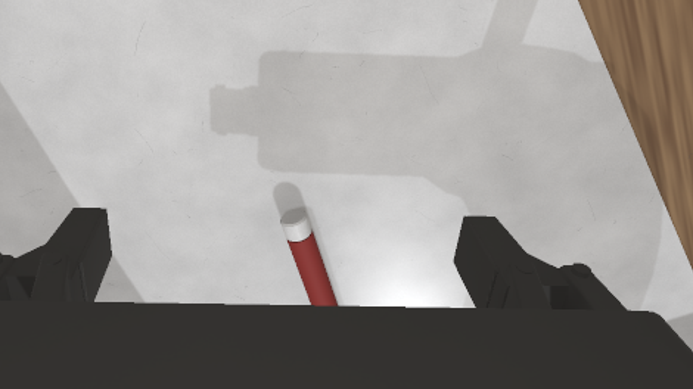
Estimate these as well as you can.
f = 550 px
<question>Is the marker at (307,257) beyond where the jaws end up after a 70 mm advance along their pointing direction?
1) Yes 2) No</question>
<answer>1) Yes</answer>
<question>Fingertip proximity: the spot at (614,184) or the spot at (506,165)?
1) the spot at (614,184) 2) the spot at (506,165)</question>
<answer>2) the spot at (506,165)</answer>
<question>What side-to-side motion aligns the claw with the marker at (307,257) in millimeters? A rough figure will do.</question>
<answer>16 mm right</answer>
